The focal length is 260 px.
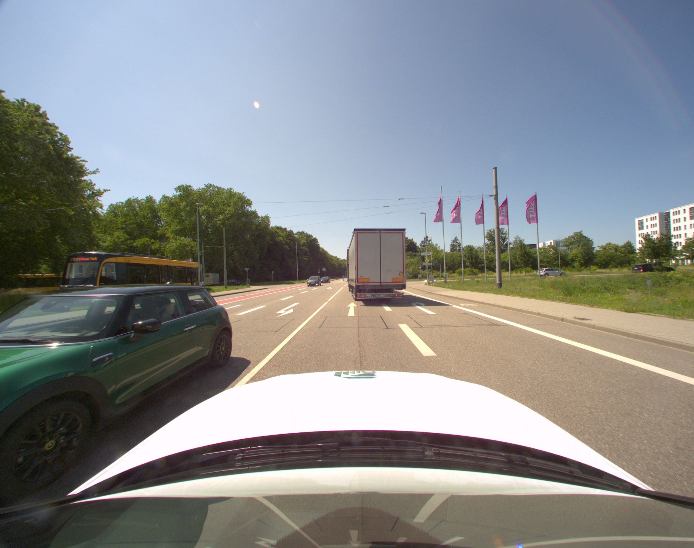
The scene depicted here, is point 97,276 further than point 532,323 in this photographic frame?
Yes

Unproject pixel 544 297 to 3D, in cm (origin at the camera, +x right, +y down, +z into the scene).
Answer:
(913, 116, 1228)

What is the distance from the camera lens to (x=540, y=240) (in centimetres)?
3595

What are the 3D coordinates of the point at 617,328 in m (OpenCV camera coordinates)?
(6.33, 1.33, 6.19)

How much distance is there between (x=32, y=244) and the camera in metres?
24.4

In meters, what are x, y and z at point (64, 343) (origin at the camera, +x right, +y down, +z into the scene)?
(-2.52, 0.61, 2.27)

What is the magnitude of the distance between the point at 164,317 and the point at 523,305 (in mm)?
11758

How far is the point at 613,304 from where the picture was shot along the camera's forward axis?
29.8 feet

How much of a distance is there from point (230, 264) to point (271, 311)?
2023 inches

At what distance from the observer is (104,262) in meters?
16.5

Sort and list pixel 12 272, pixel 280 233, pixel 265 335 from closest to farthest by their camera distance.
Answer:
pixel 265 335, pixel 12 272, pixel 280 233

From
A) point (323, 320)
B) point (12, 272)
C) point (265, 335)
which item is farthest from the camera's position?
point (12, 272)

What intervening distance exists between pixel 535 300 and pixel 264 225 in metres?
58.8

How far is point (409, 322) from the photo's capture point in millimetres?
7965

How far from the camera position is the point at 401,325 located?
7.59 meters

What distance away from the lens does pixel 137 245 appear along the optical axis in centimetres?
6152

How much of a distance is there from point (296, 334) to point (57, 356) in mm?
4869

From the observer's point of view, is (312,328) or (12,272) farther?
(12,272)

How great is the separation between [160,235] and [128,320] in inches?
3061

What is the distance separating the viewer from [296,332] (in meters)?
6.91

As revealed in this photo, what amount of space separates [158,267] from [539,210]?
1773 inches

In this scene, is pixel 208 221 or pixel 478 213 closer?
pixel 478 213

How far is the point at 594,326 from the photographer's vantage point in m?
6.77
